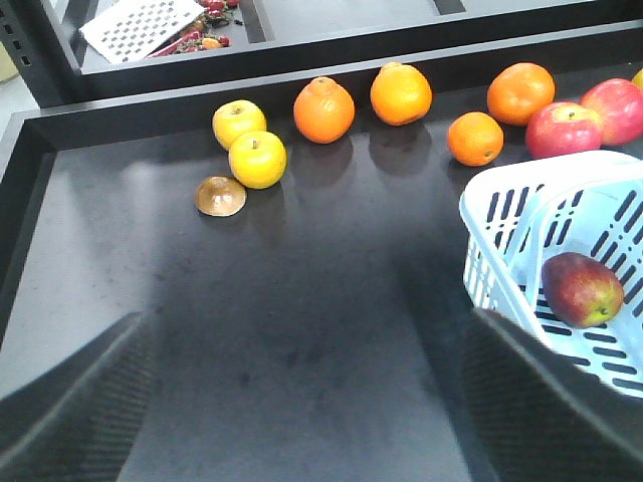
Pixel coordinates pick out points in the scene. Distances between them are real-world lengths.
point-to-point distance the spot at pixel column 199, row 304–the spot at pixel column 604, row 109	59 cm.
viewer distance to the spot at pixel column 387, row 238	64 cm.
the spot at pixel column 560, row 179 depth from viewpoint	51 cm.
